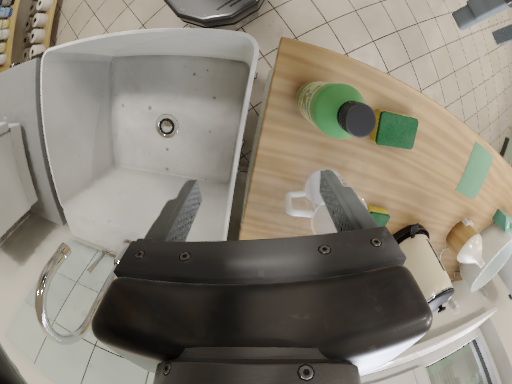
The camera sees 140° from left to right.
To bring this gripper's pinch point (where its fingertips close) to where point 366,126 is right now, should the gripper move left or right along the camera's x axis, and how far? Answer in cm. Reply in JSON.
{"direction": "right", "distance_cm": 10.2}

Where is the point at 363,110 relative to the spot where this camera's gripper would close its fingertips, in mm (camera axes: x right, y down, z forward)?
(96, -70, 1)

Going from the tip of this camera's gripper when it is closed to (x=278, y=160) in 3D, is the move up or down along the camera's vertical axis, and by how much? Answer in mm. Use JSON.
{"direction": "up", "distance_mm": 54}

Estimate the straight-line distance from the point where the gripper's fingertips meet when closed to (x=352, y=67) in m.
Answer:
0.301

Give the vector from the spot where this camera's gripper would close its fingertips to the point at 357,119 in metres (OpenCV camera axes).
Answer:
(0.091, -0.062, 0.006)

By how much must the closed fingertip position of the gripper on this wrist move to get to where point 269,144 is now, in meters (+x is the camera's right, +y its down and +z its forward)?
(0.022, -0.082, 0.211)

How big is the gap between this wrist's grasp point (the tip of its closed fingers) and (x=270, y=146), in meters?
0.229

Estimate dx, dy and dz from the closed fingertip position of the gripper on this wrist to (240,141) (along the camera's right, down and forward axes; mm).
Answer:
(-31, -87, 210)

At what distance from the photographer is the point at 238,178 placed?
1.187 metres

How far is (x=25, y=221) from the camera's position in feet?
1.632

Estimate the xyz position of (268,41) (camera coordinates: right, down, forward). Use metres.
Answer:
(0.068, -0.824, 0.942)

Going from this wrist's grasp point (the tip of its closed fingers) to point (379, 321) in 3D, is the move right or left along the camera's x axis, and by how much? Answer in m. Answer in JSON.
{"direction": "right", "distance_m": 0.030}

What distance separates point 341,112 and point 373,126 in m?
0.034

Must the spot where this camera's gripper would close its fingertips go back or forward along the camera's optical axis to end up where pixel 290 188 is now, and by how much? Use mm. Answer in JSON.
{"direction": "forward", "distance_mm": 256}

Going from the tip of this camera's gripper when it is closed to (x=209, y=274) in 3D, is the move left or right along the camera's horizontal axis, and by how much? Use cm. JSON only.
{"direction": "left", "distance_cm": 1.8}

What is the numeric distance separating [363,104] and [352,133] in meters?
0.030

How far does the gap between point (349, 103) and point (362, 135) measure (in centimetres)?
3.3

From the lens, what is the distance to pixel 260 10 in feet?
2.577

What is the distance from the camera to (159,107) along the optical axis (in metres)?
0.625

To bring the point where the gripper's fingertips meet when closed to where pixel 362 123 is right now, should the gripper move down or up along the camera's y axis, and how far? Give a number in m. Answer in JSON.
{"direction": "up", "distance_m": 0.059}
